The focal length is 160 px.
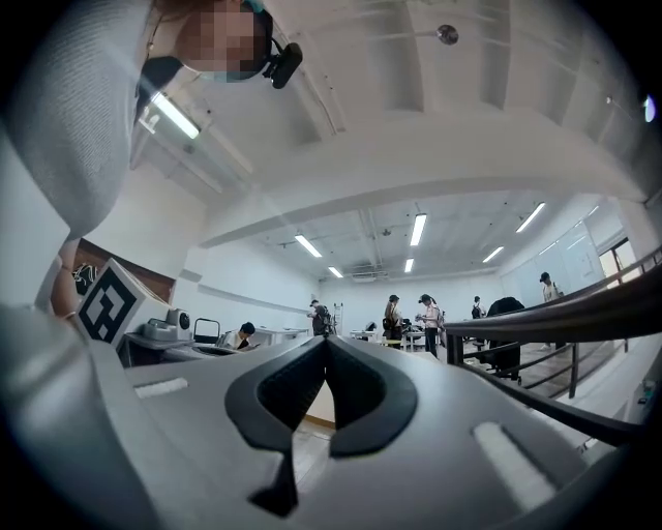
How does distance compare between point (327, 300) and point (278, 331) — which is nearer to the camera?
point (278, 331)

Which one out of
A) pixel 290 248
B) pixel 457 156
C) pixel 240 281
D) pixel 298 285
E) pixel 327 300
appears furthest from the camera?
pixel 327 300

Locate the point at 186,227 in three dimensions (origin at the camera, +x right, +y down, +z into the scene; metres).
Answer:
(-2.331, -0.559, 1.967)

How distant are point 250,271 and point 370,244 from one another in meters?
3.228

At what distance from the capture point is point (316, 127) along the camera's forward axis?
1516 mm

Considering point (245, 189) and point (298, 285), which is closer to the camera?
point (245, 189)

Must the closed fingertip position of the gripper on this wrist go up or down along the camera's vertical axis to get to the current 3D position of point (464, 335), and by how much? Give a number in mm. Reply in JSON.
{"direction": "down", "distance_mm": 292}

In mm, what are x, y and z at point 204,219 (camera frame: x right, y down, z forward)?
(-2192, -725, 2230)

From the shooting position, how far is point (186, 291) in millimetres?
1930

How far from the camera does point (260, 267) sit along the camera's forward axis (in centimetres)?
367.3

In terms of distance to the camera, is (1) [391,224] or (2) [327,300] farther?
(2) [327,300]

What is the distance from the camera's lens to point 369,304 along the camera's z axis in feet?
16.817

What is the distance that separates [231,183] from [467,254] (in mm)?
6850

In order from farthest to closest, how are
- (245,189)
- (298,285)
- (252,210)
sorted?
(298,285) > (245,189) > (252,210)

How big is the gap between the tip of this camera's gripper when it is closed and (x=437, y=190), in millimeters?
1476

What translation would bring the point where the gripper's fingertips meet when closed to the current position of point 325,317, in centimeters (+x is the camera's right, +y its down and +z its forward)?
(-11.2, 124.9, 341.8)

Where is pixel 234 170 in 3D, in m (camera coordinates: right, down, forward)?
(-1.452, -1.382, 1.939)

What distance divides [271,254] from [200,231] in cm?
202.8

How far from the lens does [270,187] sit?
1710mm

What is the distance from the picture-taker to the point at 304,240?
3.191m

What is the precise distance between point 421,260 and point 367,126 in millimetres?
4616

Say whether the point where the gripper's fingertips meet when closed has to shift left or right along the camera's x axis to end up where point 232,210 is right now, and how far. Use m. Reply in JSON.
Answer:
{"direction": "left", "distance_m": 1.354}

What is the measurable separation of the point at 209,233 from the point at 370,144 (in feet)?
8.043

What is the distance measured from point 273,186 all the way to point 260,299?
2770 millimetres

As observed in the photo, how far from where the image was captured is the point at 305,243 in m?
3.304

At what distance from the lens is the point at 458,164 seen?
3.181 feet

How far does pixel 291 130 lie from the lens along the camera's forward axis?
1.671 m
